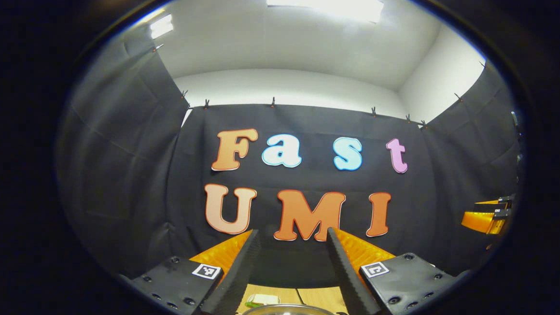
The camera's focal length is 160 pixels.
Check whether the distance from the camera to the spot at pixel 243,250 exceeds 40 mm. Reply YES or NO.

YES

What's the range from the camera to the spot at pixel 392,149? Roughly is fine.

I'd say 668 mm.

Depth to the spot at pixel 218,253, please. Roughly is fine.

Estimated at 84 mm.

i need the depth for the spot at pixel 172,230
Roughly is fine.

I'd estimate 643 mm.

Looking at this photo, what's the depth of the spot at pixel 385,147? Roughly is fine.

Around 671 mm.

